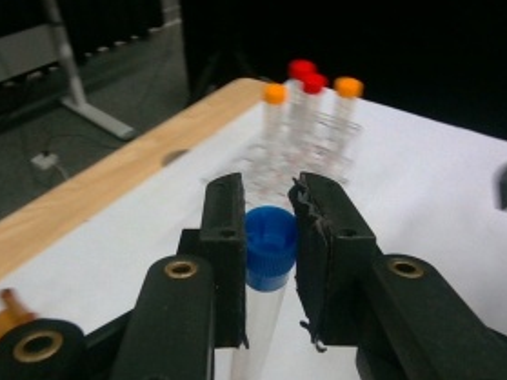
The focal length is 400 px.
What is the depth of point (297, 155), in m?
0.36
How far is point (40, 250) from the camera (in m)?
0.40
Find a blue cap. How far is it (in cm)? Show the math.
Position in the image: (271, 222)
Edges: (271, 206), (271, 290)
Span in pixels = 290 - 206 = 84 px
Physical span ≈ 2.0 cm
Depth = focal length · physical span / span in pixels = 400 · 2.0 / 84 = 9.5 cm
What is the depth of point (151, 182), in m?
0.45
